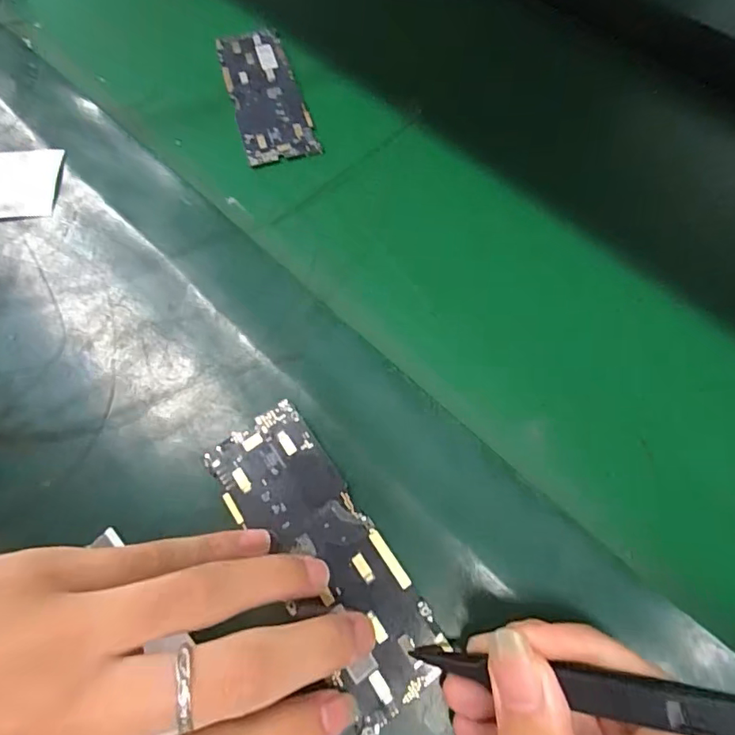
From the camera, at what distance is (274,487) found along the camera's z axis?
0.216 meters

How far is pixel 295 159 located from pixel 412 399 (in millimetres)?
171

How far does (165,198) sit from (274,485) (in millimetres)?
187

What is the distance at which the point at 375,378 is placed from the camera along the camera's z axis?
23.4 cm

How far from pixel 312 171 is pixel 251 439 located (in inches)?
6.61

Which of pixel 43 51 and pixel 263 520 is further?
pixel 43 51

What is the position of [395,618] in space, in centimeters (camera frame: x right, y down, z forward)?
(1.1, 9.5, 19.4)

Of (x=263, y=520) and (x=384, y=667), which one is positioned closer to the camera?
(x=384, y=667)

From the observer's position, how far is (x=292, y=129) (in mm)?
304

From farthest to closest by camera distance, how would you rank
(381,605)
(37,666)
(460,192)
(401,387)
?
(460,192) → (401,387) → (381,605) → (37,666)

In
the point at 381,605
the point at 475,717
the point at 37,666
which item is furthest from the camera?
the point at 381,605

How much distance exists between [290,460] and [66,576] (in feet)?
0.284

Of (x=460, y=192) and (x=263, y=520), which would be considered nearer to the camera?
(x=263, y=520)

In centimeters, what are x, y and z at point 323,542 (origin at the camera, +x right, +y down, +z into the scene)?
(-1.7, 7.0, 20.6)

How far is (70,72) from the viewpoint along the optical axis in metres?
0.317

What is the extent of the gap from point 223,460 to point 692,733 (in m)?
0.181

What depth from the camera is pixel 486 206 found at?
288 millimetres

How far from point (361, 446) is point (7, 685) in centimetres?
13.6

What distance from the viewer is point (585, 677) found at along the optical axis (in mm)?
143

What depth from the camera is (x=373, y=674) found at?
0.189 metres

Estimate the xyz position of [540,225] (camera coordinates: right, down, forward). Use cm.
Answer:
(10.2, -8.5, 27.8)

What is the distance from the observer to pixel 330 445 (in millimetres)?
231

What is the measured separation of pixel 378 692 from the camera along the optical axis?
187 millimetres
